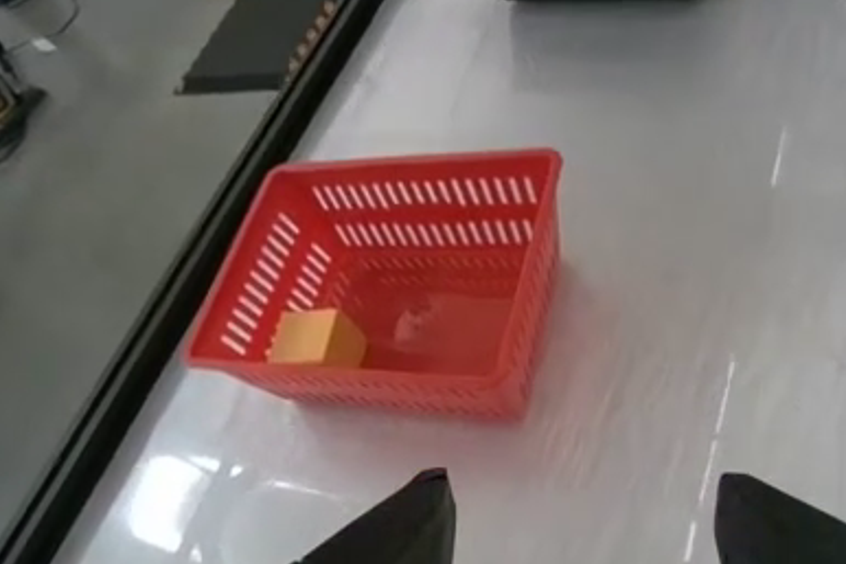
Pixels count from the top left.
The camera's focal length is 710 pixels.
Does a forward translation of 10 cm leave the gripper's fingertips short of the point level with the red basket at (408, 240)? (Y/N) Y
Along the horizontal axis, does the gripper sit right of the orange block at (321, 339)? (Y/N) Y
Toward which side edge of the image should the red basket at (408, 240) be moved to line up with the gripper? right
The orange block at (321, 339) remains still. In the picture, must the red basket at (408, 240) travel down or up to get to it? down
